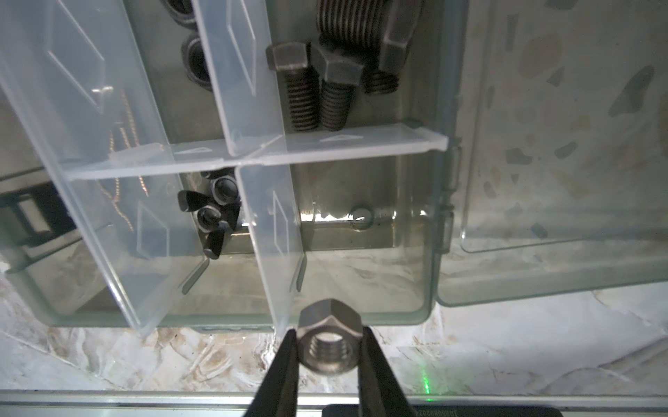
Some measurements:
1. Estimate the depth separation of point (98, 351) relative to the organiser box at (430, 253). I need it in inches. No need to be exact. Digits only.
5
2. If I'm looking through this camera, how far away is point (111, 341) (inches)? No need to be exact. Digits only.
8
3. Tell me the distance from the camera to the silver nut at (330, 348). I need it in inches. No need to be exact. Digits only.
3
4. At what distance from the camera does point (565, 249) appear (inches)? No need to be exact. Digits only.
5
